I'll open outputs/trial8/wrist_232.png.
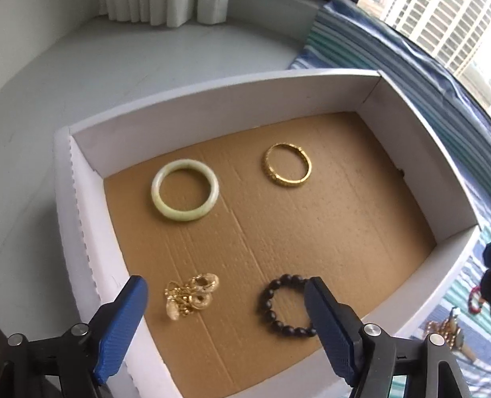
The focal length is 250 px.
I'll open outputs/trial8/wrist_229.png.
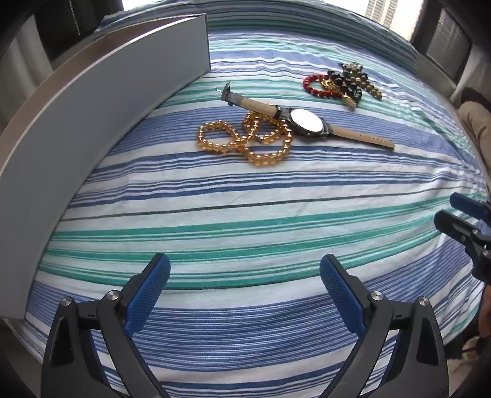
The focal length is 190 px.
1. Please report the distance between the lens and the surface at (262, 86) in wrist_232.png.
25.4 centimeters
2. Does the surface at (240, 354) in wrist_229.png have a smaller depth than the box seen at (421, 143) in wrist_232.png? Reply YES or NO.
YES
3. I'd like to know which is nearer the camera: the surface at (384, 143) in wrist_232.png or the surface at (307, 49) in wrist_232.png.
The surface at (384, 143) in wrist_232.png
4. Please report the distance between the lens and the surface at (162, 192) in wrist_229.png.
14.9 centimeters
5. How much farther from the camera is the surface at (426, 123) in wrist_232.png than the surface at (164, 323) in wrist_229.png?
18.3 centimeters
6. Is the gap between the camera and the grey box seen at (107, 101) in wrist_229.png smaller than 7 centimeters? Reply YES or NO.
NO
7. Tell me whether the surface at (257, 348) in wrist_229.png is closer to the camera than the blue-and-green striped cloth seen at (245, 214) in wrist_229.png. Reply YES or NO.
YES
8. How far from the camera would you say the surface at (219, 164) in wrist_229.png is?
16.1 centimeters
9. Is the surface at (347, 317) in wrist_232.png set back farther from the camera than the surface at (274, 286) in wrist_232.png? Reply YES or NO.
NO
